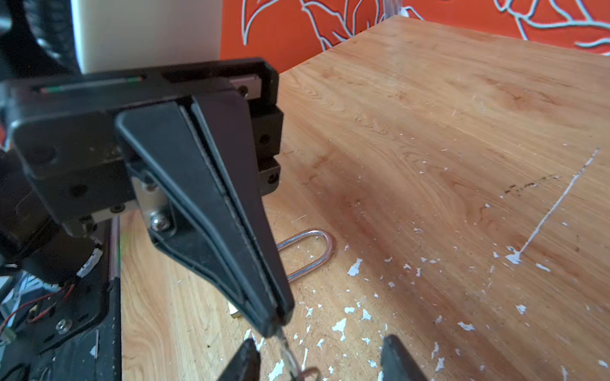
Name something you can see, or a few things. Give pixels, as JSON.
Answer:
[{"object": "small silver key", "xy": [287, 348]}]

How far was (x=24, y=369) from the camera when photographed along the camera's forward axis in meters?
0.299

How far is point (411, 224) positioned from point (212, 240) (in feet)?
0.803

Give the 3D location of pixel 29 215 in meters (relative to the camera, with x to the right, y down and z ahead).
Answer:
(-0.269, 0.023, 0.295)

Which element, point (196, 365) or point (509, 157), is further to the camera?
point (509, 157)

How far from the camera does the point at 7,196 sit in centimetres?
28.4

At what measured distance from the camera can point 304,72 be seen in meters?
0.619

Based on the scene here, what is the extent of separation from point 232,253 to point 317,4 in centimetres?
71.6

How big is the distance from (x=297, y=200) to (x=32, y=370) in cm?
31.0

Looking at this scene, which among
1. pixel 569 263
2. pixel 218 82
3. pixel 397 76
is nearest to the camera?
pixel 218 82

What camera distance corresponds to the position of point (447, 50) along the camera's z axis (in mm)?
524

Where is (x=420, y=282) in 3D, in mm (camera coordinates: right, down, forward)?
(104, 77, 251)

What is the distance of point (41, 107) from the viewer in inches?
3.61

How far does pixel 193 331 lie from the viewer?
0.924ft

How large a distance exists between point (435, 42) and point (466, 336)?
0.532 metres

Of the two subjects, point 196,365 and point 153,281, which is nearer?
point 196,365

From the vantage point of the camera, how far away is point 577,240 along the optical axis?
0.237 meters

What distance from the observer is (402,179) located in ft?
1.114
